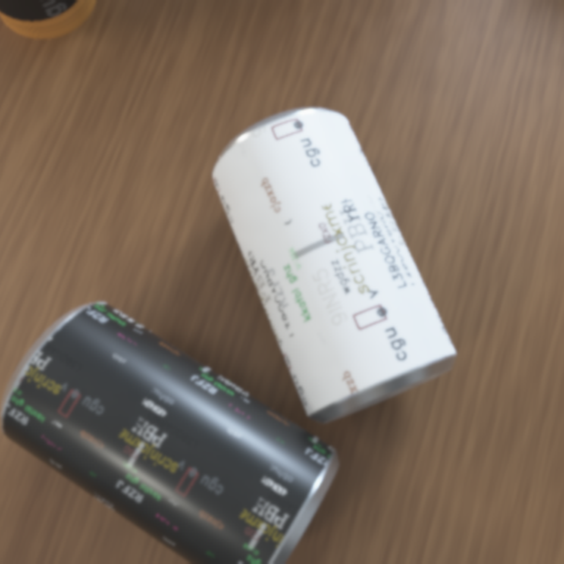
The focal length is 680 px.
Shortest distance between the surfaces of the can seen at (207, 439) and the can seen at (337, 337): 0.2 inches
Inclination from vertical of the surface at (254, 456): 64 deg
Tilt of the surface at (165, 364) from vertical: 41 deg
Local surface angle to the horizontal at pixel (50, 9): 90 deg
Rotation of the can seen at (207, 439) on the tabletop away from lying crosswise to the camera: 33 deg
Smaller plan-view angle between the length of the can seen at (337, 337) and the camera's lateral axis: 68 deg
